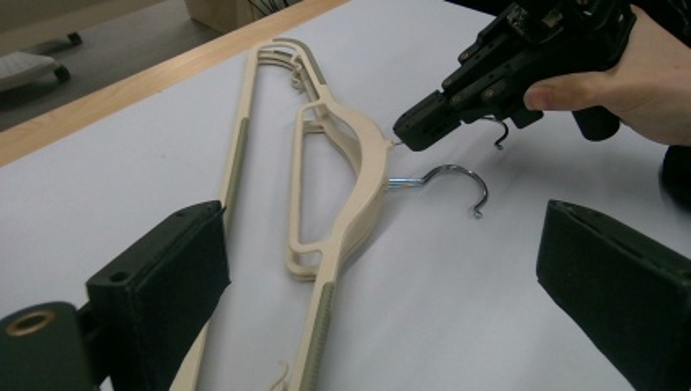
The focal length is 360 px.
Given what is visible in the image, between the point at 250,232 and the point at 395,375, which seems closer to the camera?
the point at 395,375

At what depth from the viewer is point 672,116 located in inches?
8.21

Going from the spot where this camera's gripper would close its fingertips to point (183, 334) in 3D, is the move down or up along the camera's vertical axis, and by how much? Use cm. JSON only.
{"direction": "down", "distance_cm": 2.1}

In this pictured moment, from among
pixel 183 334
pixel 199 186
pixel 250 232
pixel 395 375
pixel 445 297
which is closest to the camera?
pixel 183 334

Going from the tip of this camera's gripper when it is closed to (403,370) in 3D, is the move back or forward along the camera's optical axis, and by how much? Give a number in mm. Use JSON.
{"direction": "forward", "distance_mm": 81}

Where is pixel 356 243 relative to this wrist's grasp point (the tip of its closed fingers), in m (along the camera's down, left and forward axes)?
(0.026, 0.003, 0.132)

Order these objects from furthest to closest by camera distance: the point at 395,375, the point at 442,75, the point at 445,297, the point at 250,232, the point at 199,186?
the point at 442,75 > the point at 199,186 > the point at 250,232 > the point at 445,297 > the point at 395,375

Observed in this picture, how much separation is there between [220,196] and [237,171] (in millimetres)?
26

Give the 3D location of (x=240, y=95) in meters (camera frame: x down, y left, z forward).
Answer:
(-0.105, 0.111, 0.370)

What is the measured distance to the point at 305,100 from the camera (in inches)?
14.24

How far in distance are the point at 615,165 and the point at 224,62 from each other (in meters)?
0.407

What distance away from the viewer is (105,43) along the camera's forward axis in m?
1.727

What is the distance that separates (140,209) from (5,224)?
3.95 inches

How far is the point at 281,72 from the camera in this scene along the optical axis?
1.300 ft

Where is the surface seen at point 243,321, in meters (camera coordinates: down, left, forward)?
(0.077, 0.062, 0.214)

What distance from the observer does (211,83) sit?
1.260ft

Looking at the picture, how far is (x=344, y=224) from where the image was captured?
247 millimetres

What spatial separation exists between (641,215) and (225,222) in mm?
306

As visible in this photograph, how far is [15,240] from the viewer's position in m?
0.258

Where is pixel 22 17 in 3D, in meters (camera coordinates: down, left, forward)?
(-0.522, 0.947, 1.031)

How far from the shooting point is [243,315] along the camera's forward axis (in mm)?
217

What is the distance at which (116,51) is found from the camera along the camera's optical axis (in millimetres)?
1669

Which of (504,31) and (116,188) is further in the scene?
(116,188)

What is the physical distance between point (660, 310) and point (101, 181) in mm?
350

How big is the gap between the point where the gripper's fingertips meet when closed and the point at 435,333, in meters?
0.127

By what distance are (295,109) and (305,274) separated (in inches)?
7.28

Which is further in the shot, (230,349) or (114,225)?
(114,225)
